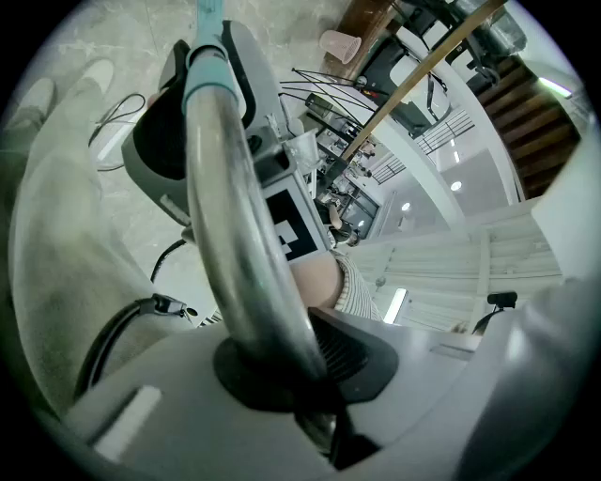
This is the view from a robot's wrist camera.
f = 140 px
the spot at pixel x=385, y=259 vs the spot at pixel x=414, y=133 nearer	the spot at pixel x=414, y=133
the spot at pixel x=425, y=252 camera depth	2.04 m
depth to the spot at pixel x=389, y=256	2.80 m
